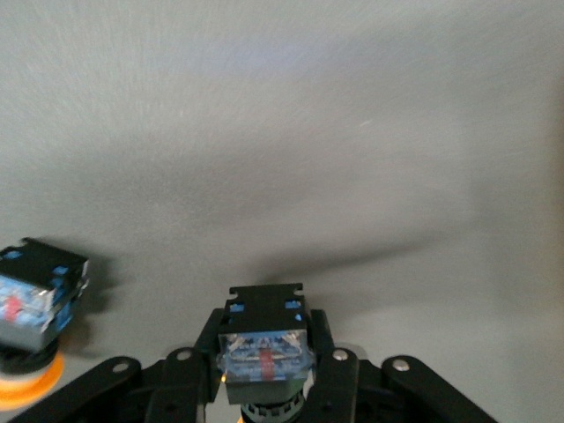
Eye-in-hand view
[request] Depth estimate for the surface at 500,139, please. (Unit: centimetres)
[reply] 14.1
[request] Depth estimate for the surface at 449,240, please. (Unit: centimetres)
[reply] 16.2
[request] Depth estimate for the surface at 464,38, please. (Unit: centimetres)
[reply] 12.6
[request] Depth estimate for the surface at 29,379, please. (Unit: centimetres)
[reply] 17.3
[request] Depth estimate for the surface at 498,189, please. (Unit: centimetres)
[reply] 15.1
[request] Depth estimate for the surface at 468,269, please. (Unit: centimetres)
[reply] 16.8
